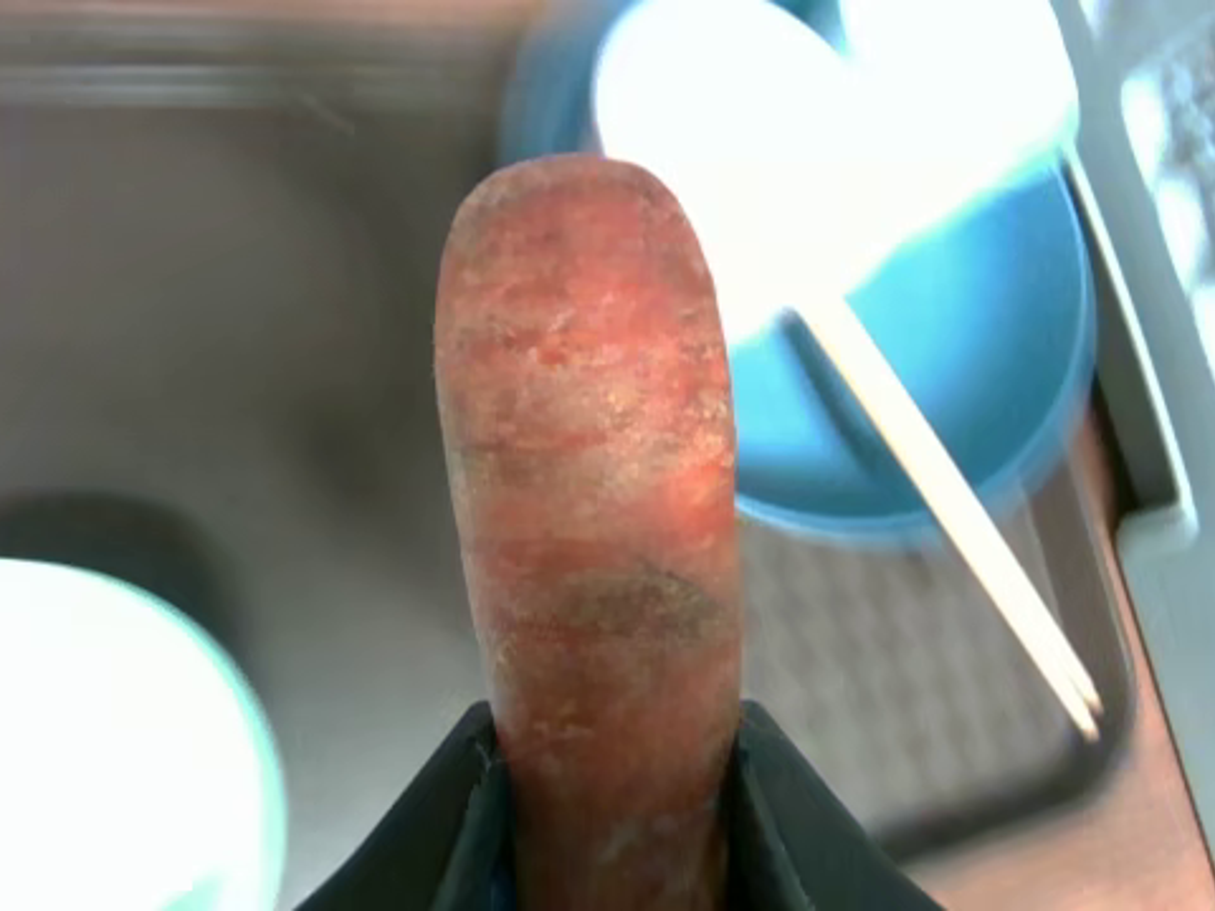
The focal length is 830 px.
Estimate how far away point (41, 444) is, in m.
0.223
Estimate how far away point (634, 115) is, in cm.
19.9
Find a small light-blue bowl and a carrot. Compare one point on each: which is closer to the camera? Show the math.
Small light-blue bowl: pixel (970, 307), depth ≈ 30.4 cm
Carrot: pixel (578, 325), depth ≈ 7.1 cm
Depths: 7.1 < 30.4
Closer: carrot
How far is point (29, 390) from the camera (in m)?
0.225
